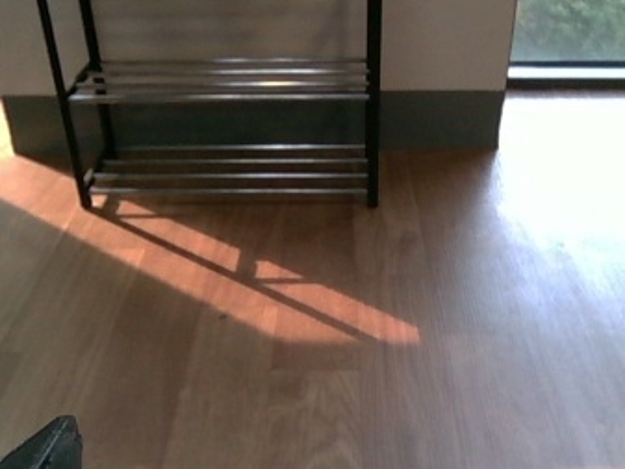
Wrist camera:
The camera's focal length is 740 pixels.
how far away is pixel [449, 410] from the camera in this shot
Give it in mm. About 834mm
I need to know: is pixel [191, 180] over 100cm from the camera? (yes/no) Yes
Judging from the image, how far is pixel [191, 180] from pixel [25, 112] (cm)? About 37.4cm
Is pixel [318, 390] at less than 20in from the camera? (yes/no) No
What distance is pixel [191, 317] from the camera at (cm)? About 100.6cm
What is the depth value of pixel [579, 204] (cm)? About 129.2cm
